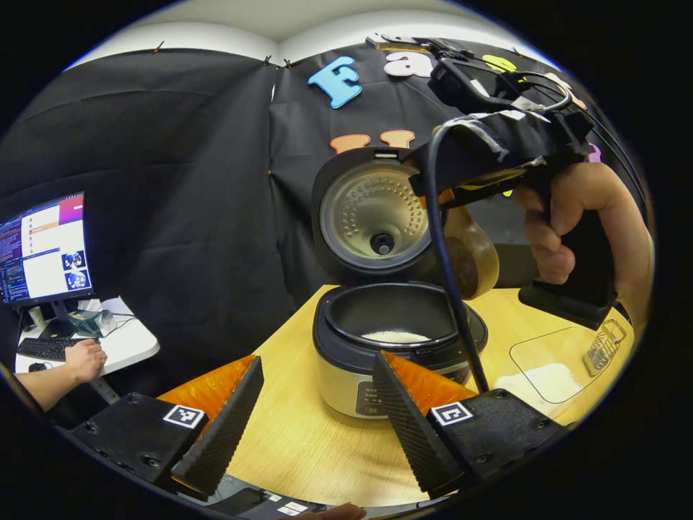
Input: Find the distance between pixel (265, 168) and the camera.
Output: 85.5 cm.
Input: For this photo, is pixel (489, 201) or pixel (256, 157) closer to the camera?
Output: Pixel (489, 201).
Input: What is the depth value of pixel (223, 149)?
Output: 70.1 cm.
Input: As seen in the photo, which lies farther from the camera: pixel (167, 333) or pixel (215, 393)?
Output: Pixel (167, 333).
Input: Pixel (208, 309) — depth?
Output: 76.5 cm.
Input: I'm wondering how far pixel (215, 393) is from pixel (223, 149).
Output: 93.5 cm.
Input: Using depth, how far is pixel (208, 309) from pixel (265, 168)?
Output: 70.3 cm.
